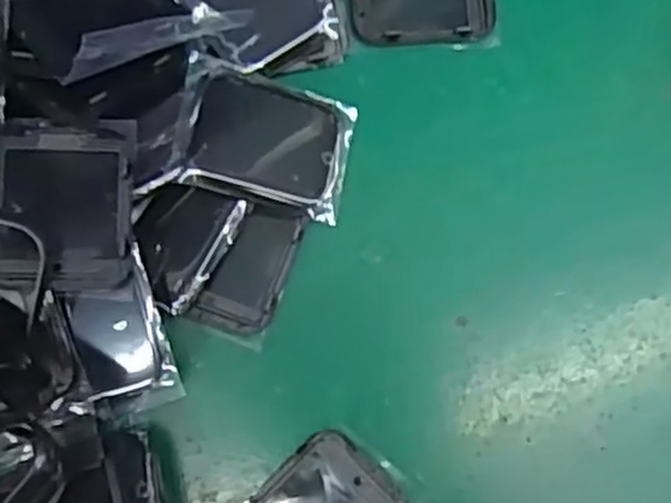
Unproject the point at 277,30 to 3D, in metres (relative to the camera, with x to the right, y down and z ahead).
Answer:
(-0.015, -0.057, 0.216)

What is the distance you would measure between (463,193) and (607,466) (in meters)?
0.083

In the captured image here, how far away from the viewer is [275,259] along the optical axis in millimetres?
207

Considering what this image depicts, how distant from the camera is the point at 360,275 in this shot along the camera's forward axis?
0.209 m

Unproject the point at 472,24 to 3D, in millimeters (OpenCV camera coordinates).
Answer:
(39, -63, 226)

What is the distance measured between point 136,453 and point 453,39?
0.456ft

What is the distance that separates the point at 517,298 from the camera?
210 mm

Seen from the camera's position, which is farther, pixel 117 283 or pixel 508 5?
pixel 508 5

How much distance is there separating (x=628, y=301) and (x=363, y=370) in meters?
0.076

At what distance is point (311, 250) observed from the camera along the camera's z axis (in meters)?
0.208

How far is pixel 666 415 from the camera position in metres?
0.203

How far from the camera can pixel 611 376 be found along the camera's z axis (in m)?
0.205

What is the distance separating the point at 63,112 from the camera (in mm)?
197

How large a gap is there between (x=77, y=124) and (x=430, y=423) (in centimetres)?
11.4

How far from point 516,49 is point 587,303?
74 millimetres

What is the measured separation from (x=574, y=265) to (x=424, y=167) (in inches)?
1.94

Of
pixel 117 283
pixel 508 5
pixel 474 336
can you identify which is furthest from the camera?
pixel 508 5

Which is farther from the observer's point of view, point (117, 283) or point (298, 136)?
point (298, 136)

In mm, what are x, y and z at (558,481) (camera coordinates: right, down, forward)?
(59, 61, 198)

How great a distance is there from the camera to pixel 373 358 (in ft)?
0.666

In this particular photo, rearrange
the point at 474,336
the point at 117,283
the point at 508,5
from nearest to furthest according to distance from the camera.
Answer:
the point at 117,283
the point at 474,336
the point at 508,5

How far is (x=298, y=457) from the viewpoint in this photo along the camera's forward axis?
19.6 cm
